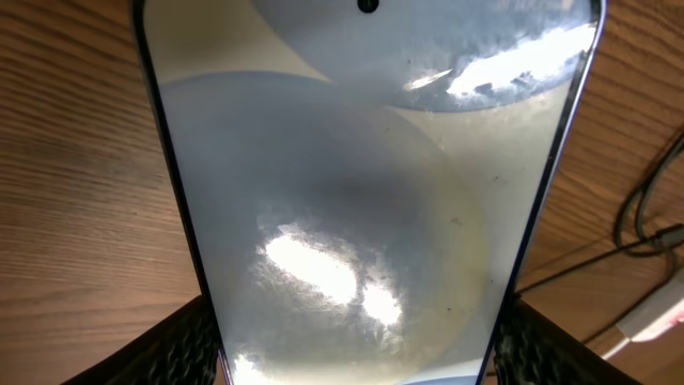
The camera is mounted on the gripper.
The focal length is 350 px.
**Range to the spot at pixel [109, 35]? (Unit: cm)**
Approx. 12.5cm.

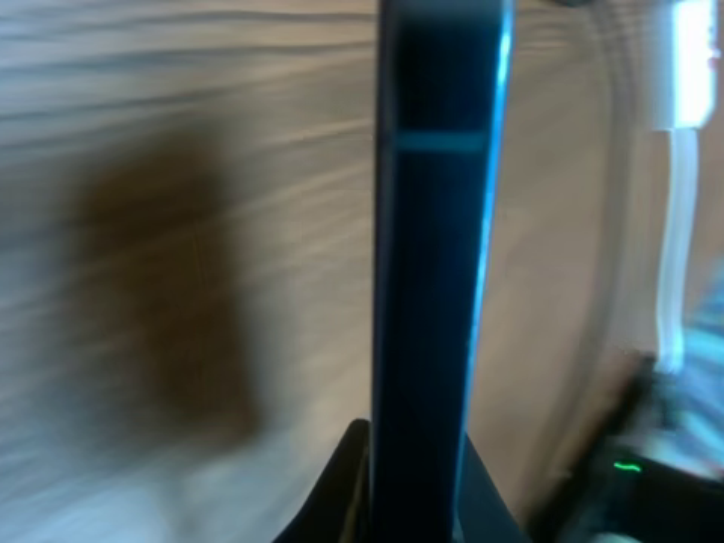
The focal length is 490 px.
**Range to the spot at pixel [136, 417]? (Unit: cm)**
Approx. 14.2cm.

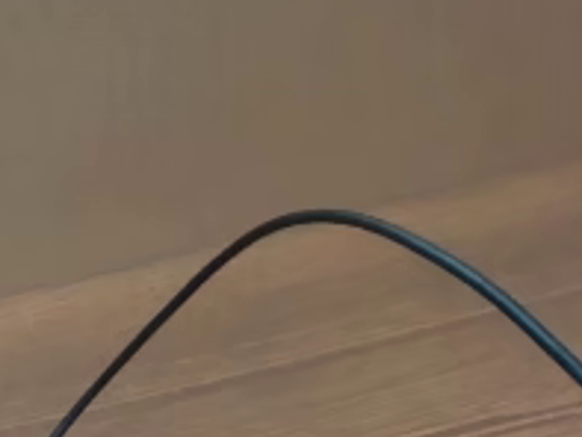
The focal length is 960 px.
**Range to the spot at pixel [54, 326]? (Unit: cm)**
Approx. 56.2cm.

